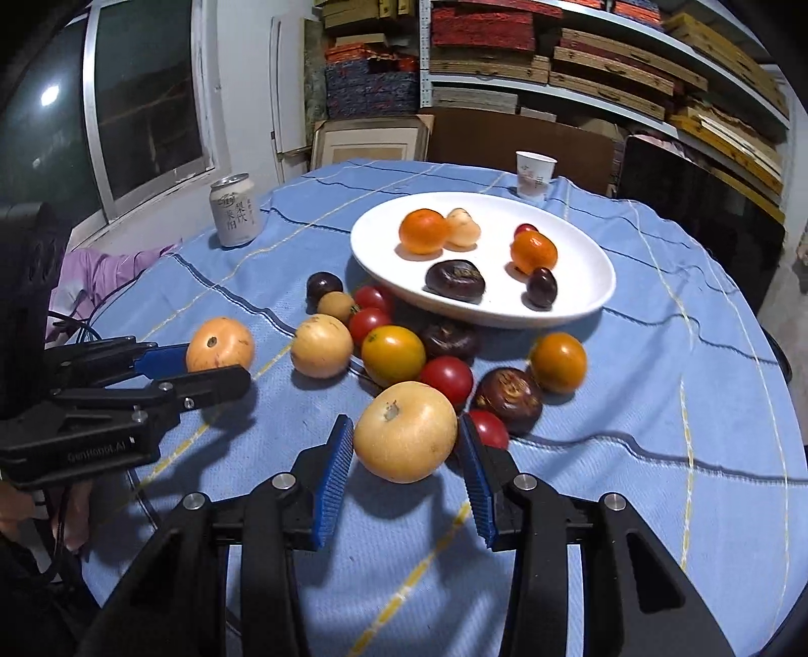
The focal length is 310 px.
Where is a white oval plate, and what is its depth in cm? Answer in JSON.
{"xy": [585, 272], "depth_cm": 27.1}
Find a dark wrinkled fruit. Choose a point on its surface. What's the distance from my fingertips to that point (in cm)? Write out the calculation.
Where the fingertips would meet: at (408, 430), depth: about 12.9 cm
Dark wrinkled fruit: at (455, 279), depth: about 23.1 cm
Forward = object depth - fingertip depth = 23.1 - 12.9 = 10.2 cm
Right of the fingertips: about 3.7 cm
Down from the fingertips: about -8.6 cm
Total distance = sqrt(forward^2 + right^2 + down^2) = sqrt(10.2^2 + 3.7^2 + (-8.6)^2) = 13.8 cm
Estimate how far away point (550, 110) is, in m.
0.980
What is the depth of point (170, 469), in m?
0.139
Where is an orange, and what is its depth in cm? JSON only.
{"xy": [424, 231], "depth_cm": 27.3}
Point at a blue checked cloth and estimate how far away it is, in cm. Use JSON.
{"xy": [655, 397], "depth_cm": 17.5}
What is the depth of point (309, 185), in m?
0.518
